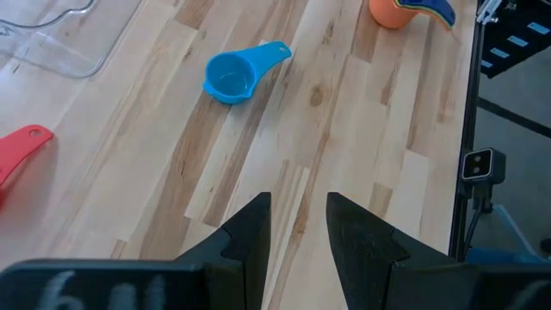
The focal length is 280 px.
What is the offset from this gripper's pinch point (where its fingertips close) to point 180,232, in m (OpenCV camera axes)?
(-0.125, 0.070, 0.218)

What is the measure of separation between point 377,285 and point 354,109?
0.386 metres

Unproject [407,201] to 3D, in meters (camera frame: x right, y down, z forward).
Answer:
(0.189, 0.065, 0.403)

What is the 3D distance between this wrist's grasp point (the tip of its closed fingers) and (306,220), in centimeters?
26.4

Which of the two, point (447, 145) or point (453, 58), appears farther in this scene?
point (453, 58)

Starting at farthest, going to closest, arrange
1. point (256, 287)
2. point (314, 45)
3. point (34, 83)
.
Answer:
point (314, 45)
point (34, 83)
point (256, 287)

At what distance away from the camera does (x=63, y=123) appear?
332 mm

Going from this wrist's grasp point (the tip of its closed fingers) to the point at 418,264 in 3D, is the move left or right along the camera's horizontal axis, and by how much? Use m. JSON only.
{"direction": "right", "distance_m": 0.019}

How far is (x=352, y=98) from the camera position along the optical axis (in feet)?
1.411

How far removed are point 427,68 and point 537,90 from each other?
1.903 m

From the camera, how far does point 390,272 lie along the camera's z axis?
0.197 feet

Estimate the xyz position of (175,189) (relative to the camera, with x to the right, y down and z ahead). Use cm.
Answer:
(-12.5, 3.9, 34.0)

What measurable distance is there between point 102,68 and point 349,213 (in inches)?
15.49

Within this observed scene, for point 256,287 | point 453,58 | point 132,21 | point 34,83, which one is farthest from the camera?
point 453,58

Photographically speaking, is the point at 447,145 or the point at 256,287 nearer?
the point at 256,287

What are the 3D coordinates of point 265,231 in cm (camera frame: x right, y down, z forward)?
(-0.4, 2.2, 8.4)

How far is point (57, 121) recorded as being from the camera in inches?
13.03

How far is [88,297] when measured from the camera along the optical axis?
36mm

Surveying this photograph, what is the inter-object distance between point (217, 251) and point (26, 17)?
1.551ft

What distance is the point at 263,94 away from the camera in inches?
15.73

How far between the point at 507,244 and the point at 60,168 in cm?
180.1

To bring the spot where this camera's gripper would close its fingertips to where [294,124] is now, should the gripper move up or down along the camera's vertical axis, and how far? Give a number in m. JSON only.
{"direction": "up", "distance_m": 0.066}

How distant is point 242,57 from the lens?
36.8cm

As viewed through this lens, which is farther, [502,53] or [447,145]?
[502,53]

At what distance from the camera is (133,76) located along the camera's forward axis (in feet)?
1.200

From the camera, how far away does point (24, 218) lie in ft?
0.979

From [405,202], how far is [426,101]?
181mm
